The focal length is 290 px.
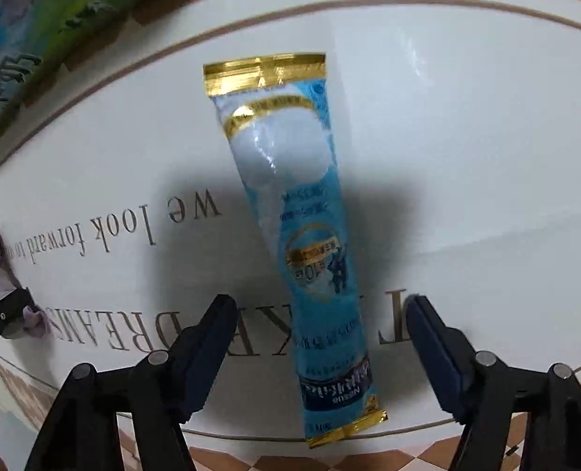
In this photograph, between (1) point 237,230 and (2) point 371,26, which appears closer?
(2) point 371,26

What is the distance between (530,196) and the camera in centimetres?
8.9

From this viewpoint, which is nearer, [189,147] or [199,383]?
[199,383]

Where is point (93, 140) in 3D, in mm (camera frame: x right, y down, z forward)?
(-101, -46, 115)

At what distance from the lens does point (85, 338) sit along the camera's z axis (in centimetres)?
15.6

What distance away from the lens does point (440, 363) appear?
0.076 metres

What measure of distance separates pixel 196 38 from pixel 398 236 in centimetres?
11.5

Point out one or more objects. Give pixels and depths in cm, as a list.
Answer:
- tabletop [486, 150]: 8.8 cm

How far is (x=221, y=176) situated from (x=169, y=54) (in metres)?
0.060

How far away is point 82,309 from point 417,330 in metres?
0.191

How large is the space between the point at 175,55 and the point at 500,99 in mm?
133

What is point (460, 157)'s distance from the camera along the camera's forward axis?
0.299ft

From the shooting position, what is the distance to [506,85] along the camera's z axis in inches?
3.09

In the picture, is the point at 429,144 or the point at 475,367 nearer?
the point at 475,367

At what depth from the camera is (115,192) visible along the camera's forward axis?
121 millimetres

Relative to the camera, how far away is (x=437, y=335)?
0.272 ft

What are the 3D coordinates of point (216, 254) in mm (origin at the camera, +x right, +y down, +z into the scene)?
(-32, 8, 120)

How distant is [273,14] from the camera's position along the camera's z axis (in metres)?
0.087
